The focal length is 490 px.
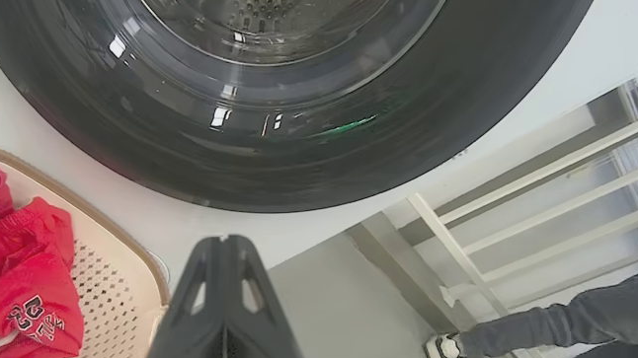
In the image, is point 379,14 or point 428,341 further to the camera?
point 428,341

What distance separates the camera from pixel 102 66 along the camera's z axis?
0.39 metres

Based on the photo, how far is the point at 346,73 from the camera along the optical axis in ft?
1.45

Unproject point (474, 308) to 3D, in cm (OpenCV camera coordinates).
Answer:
(59.2, 50.4, 202.7)

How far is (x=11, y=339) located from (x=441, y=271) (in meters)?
1.78

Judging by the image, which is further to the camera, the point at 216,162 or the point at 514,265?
the point at 514,265

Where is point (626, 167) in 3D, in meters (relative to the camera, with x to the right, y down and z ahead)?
(0.961, -0.038, 1.713)

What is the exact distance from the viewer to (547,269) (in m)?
1.94

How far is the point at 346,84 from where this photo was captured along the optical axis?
1.444 ft

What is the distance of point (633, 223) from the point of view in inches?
70.31

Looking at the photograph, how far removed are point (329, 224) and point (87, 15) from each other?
0.33 m

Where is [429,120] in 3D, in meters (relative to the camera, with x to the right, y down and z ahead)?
(0.090, -0.049, 0.430)

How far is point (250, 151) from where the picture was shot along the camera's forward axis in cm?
44.7

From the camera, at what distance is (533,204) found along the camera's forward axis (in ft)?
5.92

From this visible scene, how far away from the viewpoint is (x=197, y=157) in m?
0.44

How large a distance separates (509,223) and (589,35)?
4.918 ft

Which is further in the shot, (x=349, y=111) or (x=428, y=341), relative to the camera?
(x=428, y=341)

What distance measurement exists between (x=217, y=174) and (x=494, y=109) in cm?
24.2

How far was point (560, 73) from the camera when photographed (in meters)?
0.46

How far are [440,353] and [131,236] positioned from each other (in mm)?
1488

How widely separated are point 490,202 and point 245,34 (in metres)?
1.50
